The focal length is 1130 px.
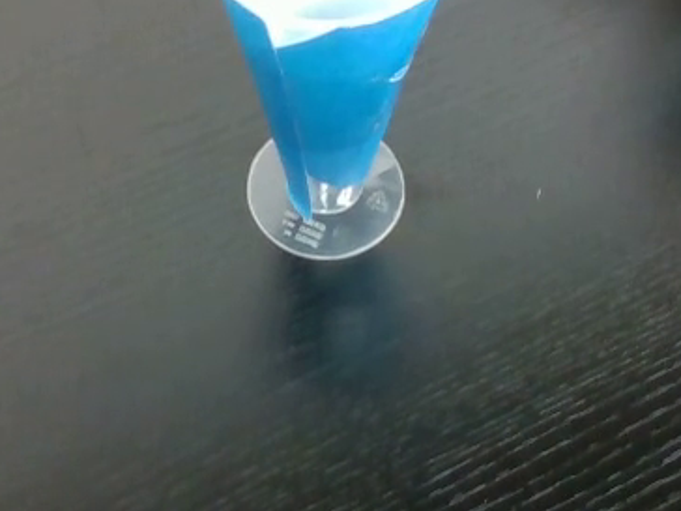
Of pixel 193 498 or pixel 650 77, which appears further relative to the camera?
pixel 650 77

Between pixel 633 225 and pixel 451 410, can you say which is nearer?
pixel 451 410

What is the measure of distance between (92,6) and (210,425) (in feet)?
0.56

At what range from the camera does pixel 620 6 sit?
0.43 m

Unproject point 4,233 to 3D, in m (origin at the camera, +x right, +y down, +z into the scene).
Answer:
(-0.111, -0.007, 0.381)

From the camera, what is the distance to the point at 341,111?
0.991 feet

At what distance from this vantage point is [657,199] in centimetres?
39.0

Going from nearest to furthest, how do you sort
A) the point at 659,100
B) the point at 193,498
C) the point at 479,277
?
the point at 193,498 < the point at 479,277 < the point at 659,100

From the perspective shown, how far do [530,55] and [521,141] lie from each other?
3.8cm

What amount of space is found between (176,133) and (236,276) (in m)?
0.06

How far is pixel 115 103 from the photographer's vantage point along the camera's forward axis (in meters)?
0.40

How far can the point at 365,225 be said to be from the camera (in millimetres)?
382

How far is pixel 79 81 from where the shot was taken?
40.9 centimetres

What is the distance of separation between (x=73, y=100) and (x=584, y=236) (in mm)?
184

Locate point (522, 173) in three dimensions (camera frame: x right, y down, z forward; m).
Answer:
(0.063, -0.029, 0.394)

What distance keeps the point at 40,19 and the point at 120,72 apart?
3.8 centimetres

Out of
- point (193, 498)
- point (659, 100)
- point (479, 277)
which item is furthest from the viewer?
point (659, 100)

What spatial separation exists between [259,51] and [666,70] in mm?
193

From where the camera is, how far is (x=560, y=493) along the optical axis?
0.34 meters

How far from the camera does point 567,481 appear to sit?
0.34 meters

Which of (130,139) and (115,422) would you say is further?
(130,139)

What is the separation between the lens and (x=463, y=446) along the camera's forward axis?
13.75 inches

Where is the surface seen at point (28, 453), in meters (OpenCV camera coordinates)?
(-0.094, 0.060, 0.347)
